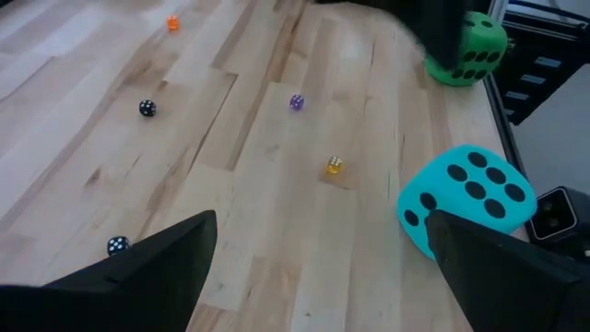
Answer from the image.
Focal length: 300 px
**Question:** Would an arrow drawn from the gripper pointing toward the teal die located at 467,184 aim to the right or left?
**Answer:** right

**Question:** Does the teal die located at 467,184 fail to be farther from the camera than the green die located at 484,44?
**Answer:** yes

